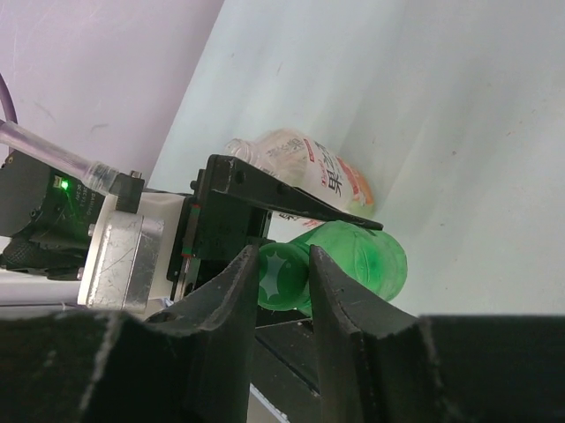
**Question:** So is the surface at (258, 32) further from the camera than 50 inches, would you say?
**Answer:** no

**Question:** Which is nearer to us in this shot, the surface at (218, 244) or the surface at (520, 238)?
**Answer:** the surface at (218, 244)

**Question:** What is the distance between the camera and the surface at (179, 206) in inches?
**Answer:** 7.7 inches

**Question:** From this vantage point, how far off is the surface at (414, 178) in inches?
**Answer:** 16.8 inches

**Question:** What's the depth of the surface at (440, 204) in this frame in inches?
**Answer:** 15.9 inches

